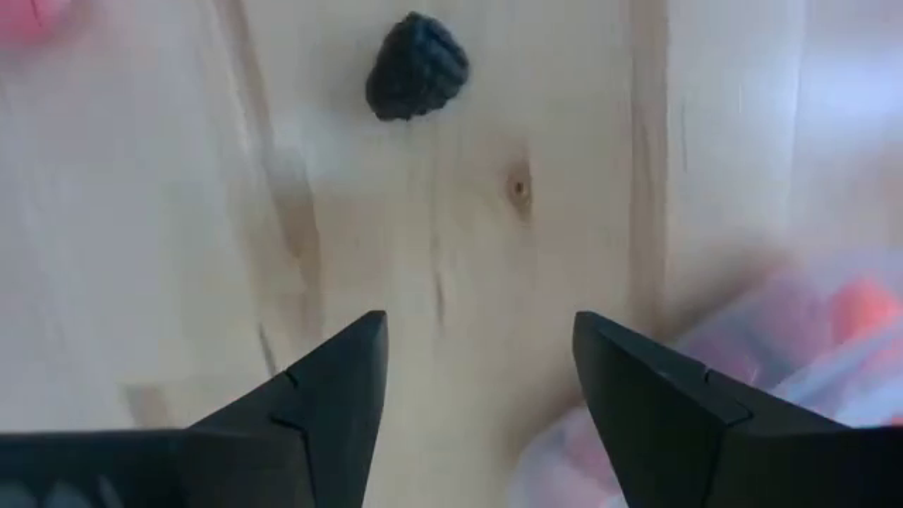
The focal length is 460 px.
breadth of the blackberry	3 cm
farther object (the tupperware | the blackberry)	The tupperware
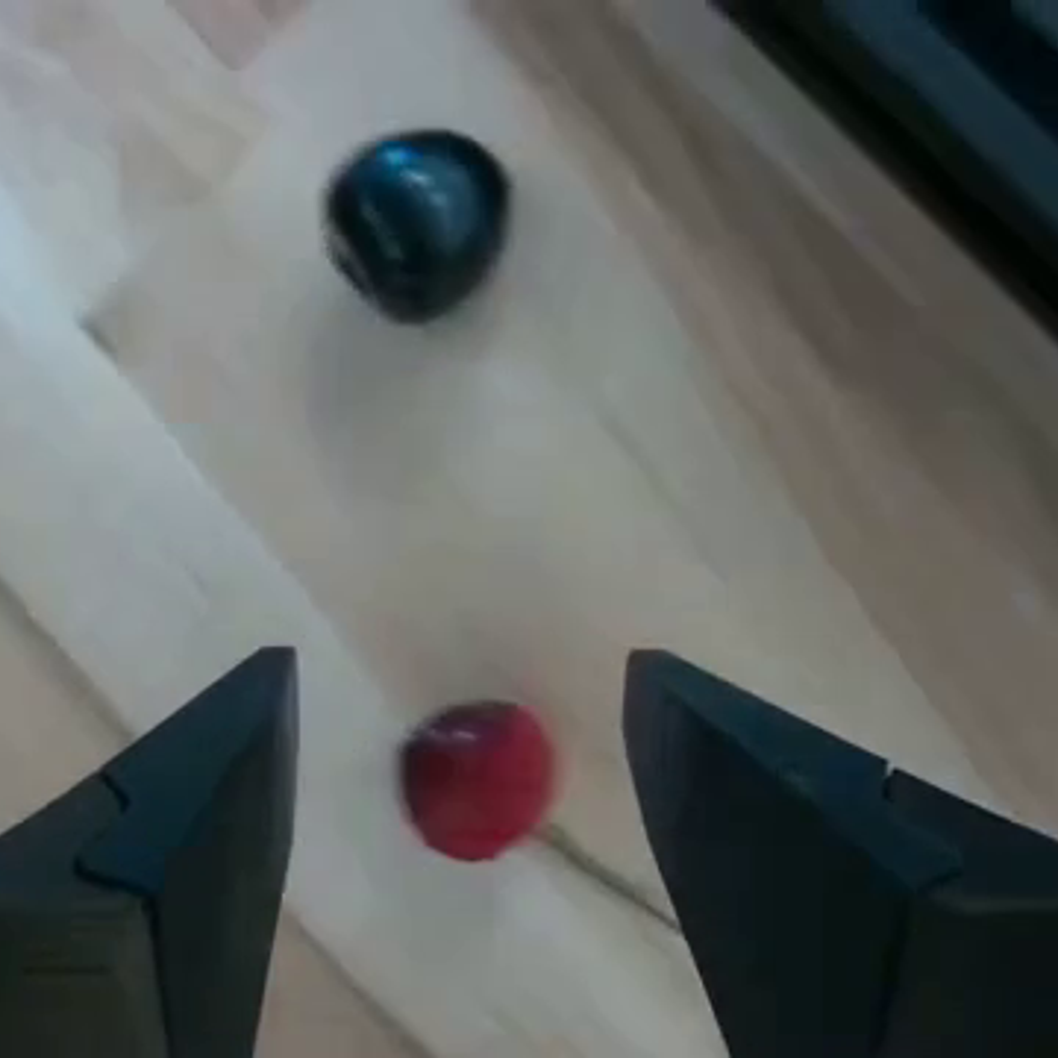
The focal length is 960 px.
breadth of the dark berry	2 cm
